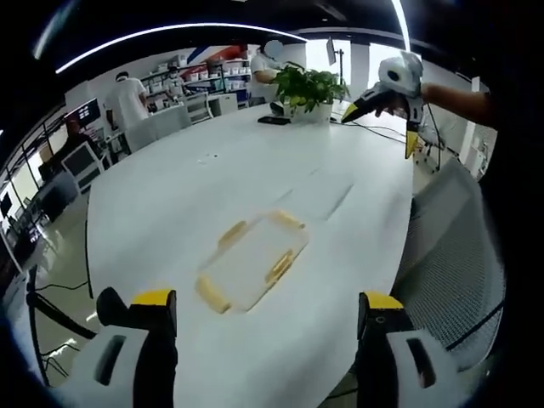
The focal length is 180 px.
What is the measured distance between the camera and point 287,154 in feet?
1.80

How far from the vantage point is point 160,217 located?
36.2 centimetres

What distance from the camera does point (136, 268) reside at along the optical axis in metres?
0.26

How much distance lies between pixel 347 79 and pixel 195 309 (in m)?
6.38

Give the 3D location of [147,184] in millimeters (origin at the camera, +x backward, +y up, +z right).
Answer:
(-480, 82, -389)

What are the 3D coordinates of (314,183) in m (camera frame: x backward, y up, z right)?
(-0.424, 0.066, 0.111)

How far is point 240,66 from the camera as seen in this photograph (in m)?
4.71

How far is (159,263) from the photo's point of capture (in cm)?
27.3

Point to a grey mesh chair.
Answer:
[450,255]

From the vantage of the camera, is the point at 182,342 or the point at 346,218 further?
the point at 346,218

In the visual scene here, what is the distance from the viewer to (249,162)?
0.52m

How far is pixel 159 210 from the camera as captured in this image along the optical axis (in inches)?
15.03

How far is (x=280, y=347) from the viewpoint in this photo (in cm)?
17.7

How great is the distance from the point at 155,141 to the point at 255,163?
0.77 metres

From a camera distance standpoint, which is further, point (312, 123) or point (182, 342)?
point (312, 123)

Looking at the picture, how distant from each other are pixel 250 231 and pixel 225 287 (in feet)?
0.37

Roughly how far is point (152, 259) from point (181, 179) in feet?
0.90

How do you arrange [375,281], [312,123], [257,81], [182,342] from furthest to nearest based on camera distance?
[257,81], [312,123], [375,281], [182,342]

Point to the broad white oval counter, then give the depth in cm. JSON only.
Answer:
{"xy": [171, 204], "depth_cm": 39.4}
